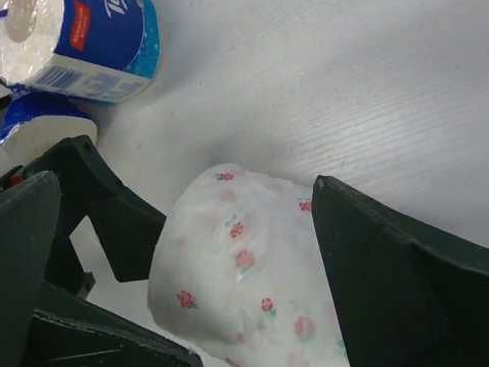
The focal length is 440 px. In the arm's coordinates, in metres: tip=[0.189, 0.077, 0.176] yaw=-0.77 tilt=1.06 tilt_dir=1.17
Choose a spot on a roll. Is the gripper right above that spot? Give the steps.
Roll: pixel (68, 20)
Where the gripper would land: (331, 171)
Error right in the picture ~ -0.144 m
Error up in the picture ~ 0.101 m
Picture right, in the arm's axes = (cos(yaw), sin(yaw)) = (cos(-0.77), sin(-0.77)) = (0.718, -0.696)
Picture up, in the arm's axes = (-sin(yaw), cos(yaw)) = (0.696, 0.718)
Move = error right * picture right + error up * picture up = -0.144 * (0.718, -0.696) + 0.101 * (0.696, 0.718) = (-0.033, 0.173) m
Target = tip + move = (0.189, 0.077) + (-0.033, 0.173) = (0.156, 0.250) m
Distance to move = sqrt((-0.033)**2 + 0.173**2) = 0.176 m
Lined up (within 0.02 m)? 0.176 >= 0.02, so no
